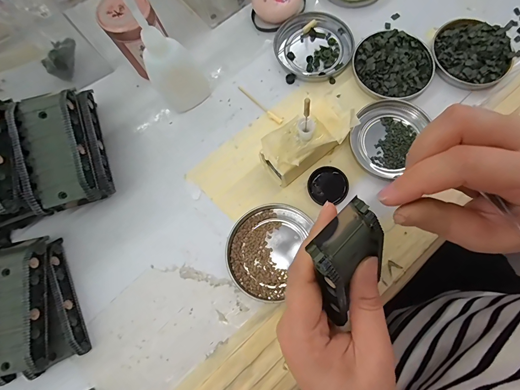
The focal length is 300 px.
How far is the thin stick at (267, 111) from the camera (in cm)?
29.8
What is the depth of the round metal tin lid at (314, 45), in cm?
31.4
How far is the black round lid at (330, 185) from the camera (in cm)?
27.3
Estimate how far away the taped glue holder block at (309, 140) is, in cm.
26.6
